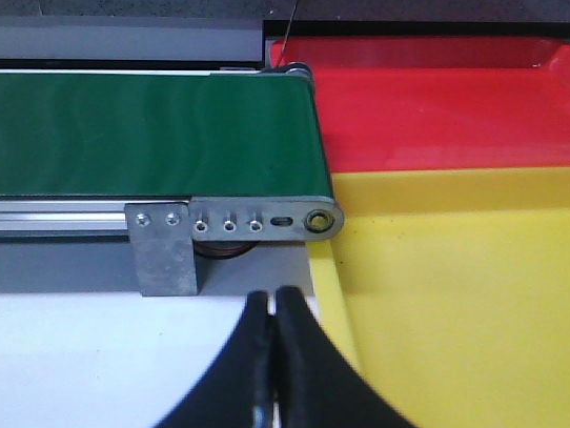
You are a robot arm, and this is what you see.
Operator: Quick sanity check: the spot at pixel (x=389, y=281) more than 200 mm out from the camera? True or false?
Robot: True.
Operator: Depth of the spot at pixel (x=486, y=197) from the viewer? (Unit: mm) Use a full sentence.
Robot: The range from the camera to the spot at pixel (x=486, y=197) is 369 mm.
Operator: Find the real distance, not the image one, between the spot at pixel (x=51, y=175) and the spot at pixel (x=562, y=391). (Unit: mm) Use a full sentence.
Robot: The spot at pixel (x=562, y=391) lies at a distance from the spot at pixel (x=51, y=175) of about 285 mm.
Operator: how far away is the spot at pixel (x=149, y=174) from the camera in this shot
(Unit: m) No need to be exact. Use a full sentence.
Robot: Looking through the camera, the spot at pixel (x=149, y=174) is about 0.28 m away.
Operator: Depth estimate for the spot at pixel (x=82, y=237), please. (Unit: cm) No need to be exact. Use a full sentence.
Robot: The depth of the spot at pixel (x=82, y=237) is 33 cm.
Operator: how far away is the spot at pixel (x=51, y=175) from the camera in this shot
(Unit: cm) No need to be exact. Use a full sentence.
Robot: From where the picture was taken, the spot at pixel (x=51, y=175) is about 28 cm away.
